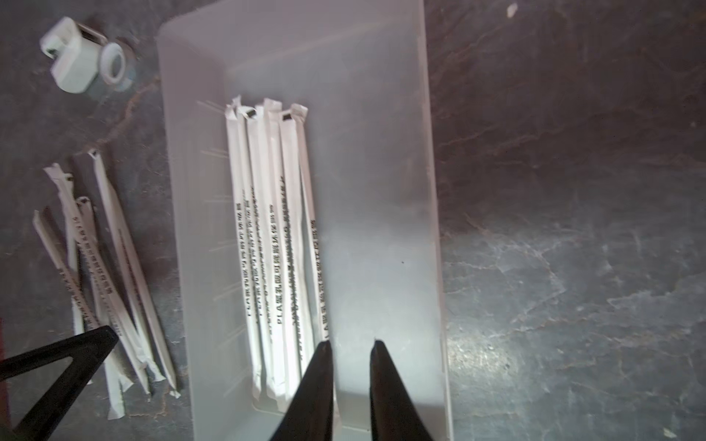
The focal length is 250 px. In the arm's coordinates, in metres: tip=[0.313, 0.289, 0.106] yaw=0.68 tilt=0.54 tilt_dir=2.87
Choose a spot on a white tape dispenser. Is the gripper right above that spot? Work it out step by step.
White tape dispenser: pixel (76, 61)
Going straight down, the gripper lands at: (391, 287)
Error right in the picture ~ -0.324 m
Error up in the picture ~ 0.195 m
Picture right, in the arm's axes = (cos(yaw), sin(yaw)) = (cos(0.68), sin(0.68)) = (0.778, 0.629)
Picture up, in the arm's axes = (-sin(yaw), cos(yaw)) = (-0.629, 0.778)
Move = error right * picture right + error up * picture up = -0.324 * (0.778, 0.629) + 0.195 * (-0.629, 0.778) = (-0.375, -0.052) m
Target = tip + move = (0.313, 0.289) + (-0.375, -0.052) = (-0.062, 0.237) m
Length of the move = sqrt((-0.375)**2 + (-0.052)**2) = 0.379 m
Lined up (within 0.02 m)? 0.379 >= 0.02, so no
